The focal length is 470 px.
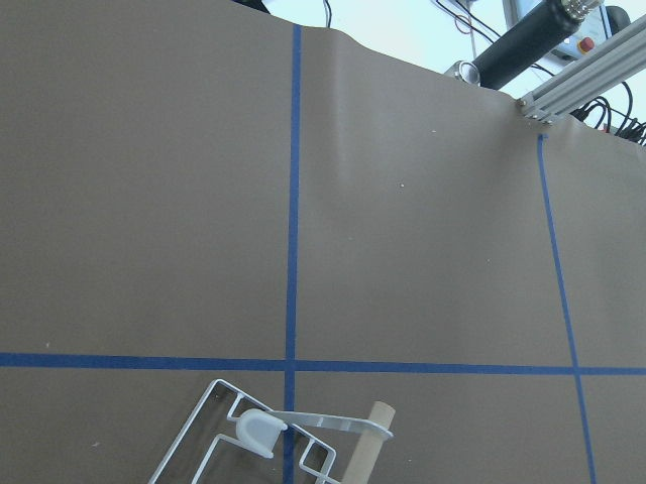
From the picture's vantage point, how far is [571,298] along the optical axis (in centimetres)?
64.3

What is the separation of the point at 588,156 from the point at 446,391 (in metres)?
0.488

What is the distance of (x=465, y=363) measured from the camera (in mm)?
534

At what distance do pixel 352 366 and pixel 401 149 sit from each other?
27.4 cm

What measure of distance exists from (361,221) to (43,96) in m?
0.330

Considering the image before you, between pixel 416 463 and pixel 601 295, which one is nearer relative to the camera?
pixel 416 463

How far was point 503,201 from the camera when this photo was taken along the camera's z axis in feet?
2.092

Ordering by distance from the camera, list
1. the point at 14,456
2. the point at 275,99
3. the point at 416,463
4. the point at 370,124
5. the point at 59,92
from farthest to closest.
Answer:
the point at 370,124
the point at 275,99
the point at 416,463
the point at 59,92
the point at 14,456

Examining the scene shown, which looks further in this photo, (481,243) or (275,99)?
(481,243)

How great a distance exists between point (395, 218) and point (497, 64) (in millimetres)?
403

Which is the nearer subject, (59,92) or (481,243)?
(59,92)

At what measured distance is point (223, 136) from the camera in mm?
481

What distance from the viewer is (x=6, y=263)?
1.204 feet

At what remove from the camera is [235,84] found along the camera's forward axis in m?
0.505

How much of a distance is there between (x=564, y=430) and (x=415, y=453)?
0.224 meters

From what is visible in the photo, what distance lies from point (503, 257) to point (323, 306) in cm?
27.1

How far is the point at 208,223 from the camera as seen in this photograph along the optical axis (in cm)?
44.8

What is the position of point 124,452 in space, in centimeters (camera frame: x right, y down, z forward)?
(-15.5, 16.3, 36.5)

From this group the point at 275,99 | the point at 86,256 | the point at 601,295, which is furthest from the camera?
the point at 601,295

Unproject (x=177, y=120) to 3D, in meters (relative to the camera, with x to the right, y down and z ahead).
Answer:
(-0.144, -0.122, 0.463)

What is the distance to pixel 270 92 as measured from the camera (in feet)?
1.711

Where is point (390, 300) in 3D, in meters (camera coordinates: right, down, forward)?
(0.074, 0.063, 0.514)

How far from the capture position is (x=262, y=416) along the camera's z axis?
0.871 feet
